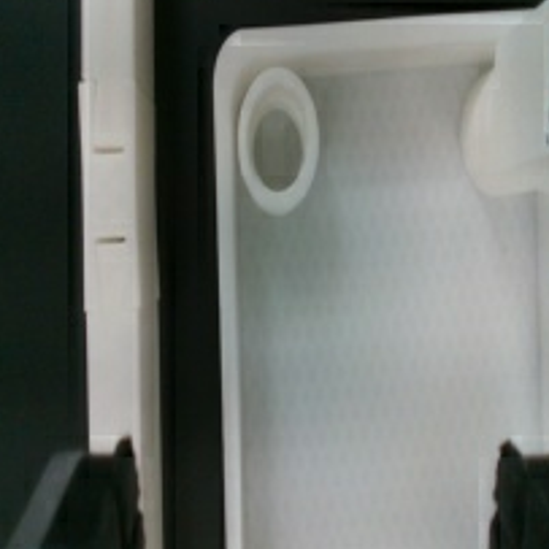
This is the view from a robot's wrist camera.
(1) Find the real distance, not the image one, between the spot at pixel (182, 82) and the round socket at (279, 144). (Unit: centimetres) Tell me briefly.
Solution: Looks like 4.8 centimetres.
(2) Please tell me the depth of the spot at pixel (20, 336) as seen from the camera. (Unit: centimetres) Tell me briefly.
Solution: About 19.9 centimetres from the camera.
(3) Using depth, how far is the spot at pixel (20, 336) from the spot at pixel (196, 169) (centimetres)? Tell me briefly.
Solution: ~9.0 centimetres
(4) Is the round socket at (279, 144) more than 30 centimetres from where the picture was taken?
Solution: No
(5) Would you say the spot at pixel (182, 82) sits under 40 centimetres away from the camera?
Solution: Yes
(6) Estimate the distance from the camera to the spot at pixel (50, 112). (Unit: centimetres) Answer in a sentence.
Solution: It's about 19.8 centimetres away.
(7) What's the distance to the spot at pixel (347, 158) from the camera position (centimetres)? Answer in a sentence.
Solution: It's 19.9 centimetres away.
